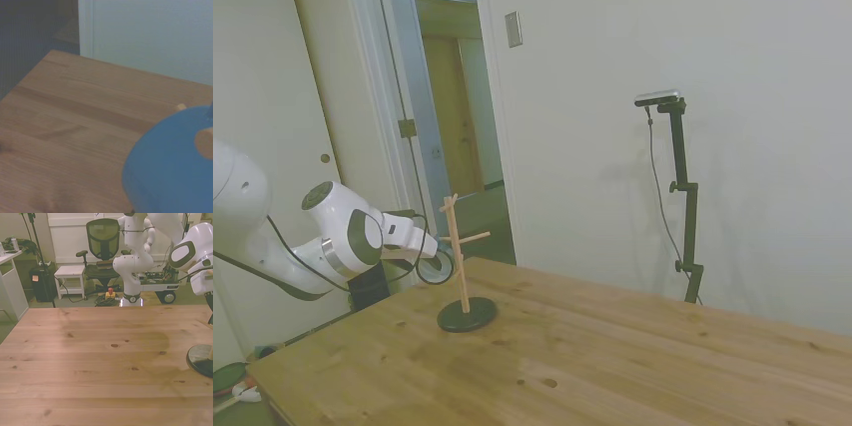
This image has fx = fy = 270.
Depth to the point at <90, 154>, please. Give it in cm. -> Roughly 37.5 cm.
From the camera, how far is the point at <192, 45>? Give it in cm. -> Roughly 78.4 cm.
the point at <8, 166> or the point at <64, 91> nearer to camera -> The point at <8, 166>.
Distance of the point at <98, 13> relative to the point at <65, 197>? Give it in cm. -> Roughly 63.7 cm.
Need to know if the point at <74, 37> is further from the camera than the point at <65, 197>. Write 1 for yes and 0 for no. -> 1
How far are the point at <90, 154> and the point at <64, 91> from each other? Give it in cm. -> Roughly 14.3 cm.
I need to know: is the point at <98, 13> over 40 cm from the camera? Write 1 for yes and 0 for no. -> 1
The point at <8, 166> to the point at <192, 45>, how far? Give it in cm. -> Roughly 62.1 cm.
